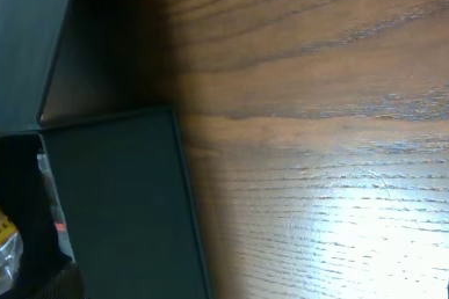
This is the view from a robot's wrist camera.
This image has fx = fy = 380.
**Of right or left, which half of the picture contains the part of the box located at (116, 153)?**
Left

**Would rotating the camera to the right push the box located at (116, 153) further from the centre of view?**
Yes

